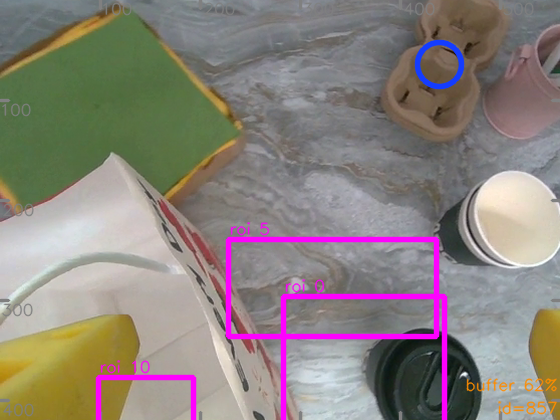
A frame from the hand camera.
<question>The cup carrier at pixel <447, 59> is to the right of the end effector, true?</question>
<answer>yes</answer>
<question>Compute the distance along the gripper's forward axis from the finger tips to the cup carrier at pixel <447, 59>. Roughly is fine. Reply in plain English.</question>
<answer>Roughly 0.42 metres.</answer>
